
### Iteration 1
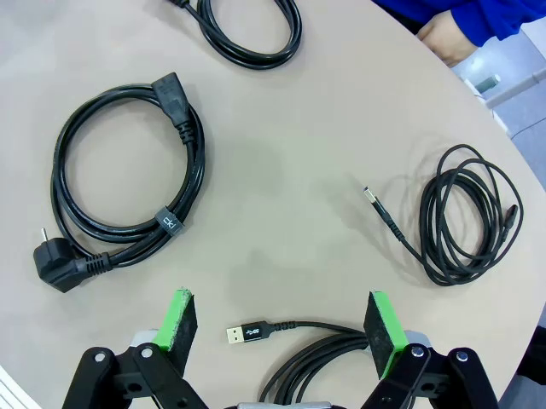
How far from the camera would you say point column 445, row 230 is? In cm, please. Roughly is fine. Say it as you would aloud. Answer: twenty-seven centimetres
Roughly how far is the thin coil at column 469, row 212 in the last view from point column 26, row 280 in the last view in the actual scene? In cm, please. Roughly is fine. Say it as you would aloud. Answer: forty-six centimetres
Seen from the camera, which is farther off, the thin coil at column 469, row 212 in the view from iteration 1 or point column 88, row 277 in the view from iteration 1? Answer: the thin coil at column 469, row 212 in the view from iteration 1

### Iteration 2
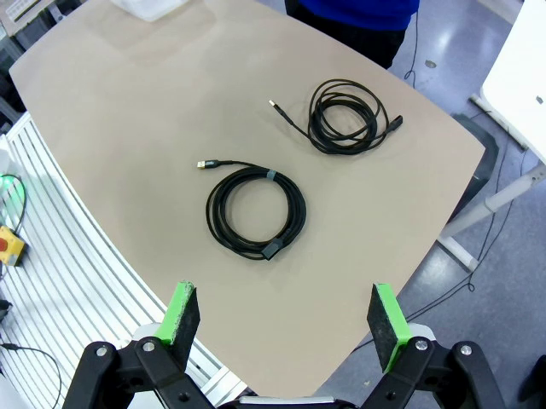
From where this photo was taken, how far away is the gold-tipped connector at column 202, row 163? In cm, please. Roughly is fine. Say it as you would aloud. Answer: forty-nine centimetres
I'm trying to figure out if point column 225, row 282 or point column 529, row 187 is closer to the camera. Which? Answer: point column 225, row 282
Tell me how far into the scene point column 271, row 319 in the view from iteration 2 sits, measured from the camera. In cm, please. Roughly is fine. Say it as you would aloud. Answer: forty-two centimetres
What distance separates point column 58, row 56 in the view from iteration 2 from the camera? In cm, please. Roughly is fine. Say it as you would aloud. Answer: sixty-three centimetres
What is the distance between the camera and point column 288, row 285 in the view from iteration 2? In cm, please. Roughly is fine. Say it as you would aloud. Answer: forty-four centimetres
